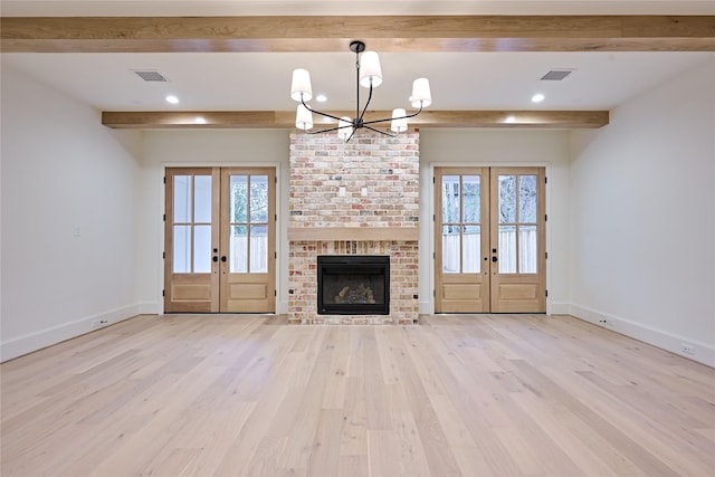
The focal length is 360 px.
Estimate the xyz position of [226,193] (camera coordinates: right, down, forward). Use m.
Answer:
(-2.06, -0.70, 5.57)

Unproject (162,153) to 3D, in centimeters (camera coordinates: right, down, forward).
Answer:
(-306, -133, 558)

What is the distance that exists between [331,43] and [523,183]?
4061 millimetres

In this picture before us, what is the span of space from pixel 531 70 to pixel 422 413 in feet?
11.1

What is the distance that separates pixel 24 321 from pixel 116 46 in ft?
9.50

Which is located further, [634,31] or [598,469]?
[634,31]

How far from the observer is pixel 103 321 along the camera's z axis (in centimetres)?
475

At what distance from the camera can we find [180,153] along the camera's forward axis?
5.57 m

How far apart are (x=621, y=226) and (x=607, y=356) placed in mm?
1819

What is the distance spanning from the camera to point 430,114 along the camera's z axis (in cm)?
475

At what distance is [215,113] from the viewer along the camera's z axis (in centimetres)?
483

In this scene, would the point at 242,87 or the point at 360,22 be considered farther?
the point at 242,87

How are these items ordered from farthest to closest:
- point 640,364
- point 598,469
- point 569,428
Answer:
point 640,364 → point 569,428 → point 598,469

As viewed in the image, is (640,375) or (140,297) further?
(140,297)

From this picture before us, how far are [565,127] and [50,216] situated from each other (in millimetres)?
6505

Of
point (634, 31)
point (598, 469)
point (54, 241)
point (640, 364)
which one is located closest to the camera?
point (598, 469)

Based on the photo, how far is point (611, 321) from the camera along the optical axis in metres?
4.62

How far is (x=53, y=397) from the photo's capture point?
262cm

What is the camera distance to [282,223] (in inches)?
218

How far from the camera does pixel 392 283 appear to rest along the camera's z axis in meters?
5.05

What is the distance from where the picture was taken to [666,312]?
380 cm

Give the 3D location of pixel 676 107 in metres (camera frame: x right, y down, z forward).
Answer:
(3.35, -1.37, 3.73)

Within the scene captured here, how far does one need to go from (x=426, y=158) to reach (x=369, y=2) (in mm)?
3193
